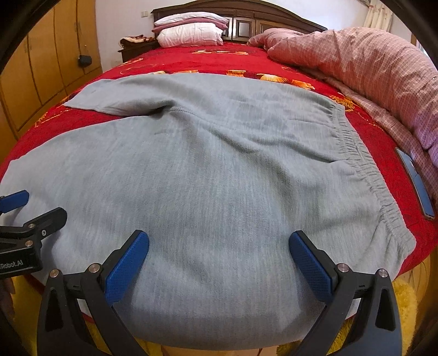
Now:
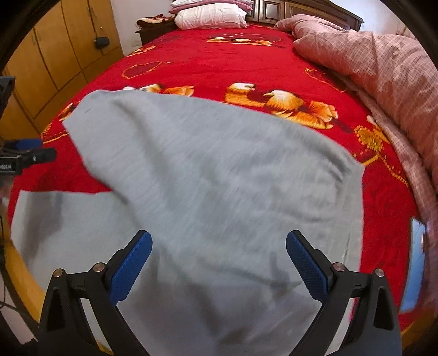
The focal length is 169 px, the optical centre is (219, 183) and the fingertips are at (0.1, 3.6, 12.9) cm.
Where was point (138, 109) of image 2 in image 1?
[154, 78]
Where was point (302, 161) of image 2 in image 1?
[298, 103]
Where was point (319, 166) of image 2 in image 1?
[311, 105]
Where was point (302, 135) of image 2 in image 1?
[293, 89]
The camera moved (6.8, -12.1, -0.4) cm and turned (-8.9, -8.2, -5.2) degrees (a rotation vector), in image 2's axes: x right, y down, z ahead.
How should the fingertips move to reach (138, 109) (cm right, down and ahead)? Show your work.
Same point in image 1: (154, 78)
Lens distortion: too large to triangulate
Estimated depth ~ 23.4 cm
Right of the camera ~ -13.2 cm
Down from the camera ~ -12.1 cm
Offset = (right, down, depth) - fingertips = (-13.2, -12.1, 23.4) - (0.1, 3.6, 12.9) = (-13.3, -15.7, 10.5) cm
Would the fingertips close on that exact spot? no
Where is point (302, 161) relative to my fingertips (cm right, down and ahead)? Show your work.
Same point in image 1: (298, 103)
Lens distortion: too large to triangulate
Estimated depth ~ 18.4 cm
Right of the camera ~ 9.9 cm
Down from the camera ~ -2.7 cm
Offset = (right, down, depth) - fingertips = (9.9, -2.7, 18.4) - (0.1, 3.6, 12.9) = (9.8, -6.3, 5.5) cm
Would the fingertips close on that exact spot? no
